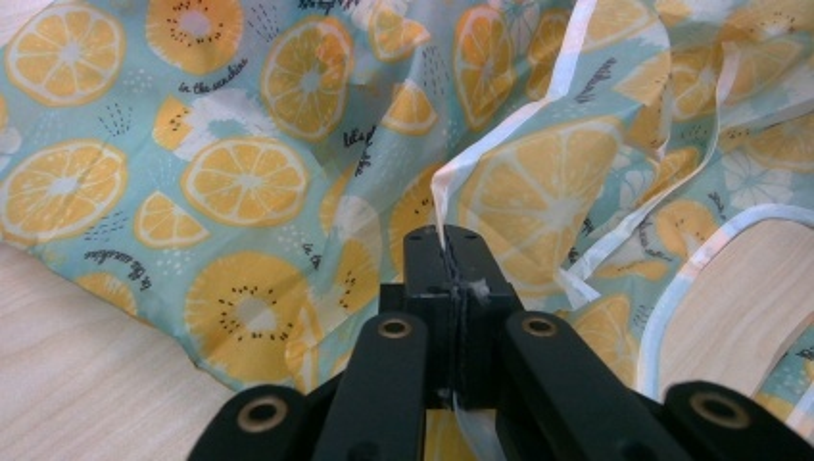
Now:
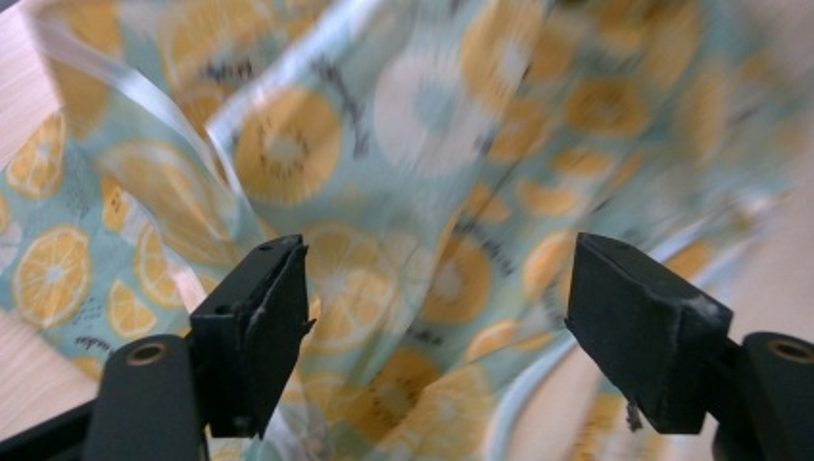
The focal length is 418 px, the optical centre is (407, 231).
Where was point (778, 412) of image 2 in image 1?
on the gripper
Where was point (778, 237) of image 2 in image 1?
out of view
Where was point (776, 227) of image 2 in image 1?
out of view
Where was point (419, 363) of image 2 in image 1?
hidden
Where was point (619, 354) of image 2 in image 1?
on the gripper
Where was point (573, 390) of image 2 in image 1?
hidden
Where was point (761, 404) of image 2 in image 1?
on the gripper
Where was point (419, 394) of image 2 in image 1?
hidden
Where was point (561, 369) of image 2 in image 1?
hidden
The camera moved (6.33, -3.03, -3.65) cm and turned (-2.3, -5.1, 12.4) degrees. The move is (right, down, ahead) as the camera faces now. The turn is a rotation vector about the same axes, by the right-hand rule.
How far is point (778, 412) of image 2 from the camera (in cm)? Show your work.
Match in image 1: it moves with the camera, so can't triangulate
Depth by eye: about 5.1 cm
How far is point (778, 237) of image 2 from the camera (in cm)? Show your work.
Match in image 1: out of view, so can't triangulate
Depth by eye: about 21.6 cm
